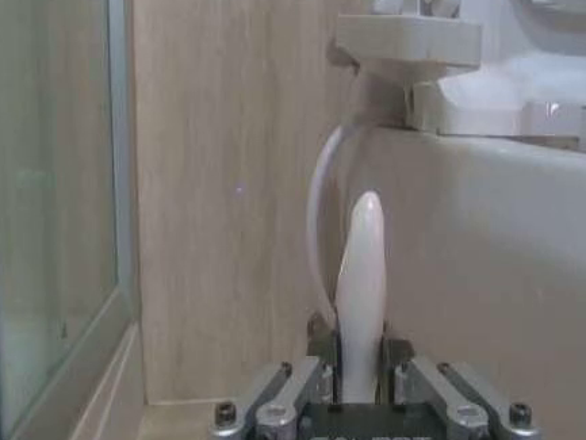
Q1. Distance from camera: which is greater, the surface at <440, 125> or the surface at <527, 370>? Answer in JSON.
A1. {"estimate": "surface at <440, 125>"}

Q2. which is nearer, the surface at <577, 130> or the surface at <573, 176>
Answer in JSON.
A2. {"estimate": "surface at <573, 176>"}

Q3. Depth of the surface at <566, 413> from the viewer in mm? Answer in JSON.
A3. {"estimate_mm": 307}

